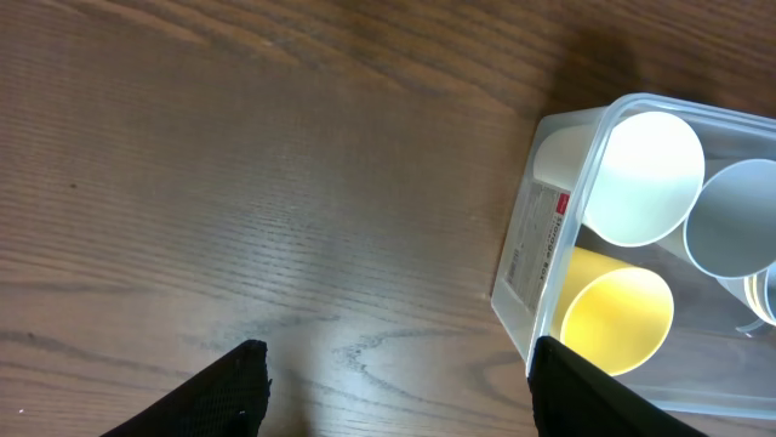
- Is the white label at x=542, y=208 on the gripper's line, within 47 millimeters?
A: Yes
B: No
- B
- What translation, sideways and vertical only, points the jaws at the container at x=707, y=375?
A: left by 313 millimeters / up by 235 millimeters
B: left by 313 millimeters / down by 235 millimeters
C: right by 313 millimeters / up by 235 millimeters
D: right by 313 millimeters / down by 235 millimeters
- D
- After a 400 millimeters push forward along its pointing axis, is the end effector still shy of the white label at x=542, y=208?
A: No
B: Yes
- A
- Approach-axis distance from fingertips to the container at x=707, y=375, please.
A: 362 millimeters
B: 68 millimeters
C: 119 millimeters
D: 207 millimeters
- D
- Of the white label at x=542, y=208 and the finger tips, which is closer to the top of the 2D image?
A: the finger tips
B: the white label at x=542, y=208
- B
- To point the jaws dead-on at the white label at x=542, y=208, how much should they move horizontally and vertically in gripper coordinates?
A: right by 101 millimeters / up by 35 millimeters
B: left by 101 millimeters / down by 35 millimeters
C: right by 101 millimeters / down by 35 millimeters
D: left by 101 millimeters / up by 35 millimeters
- C
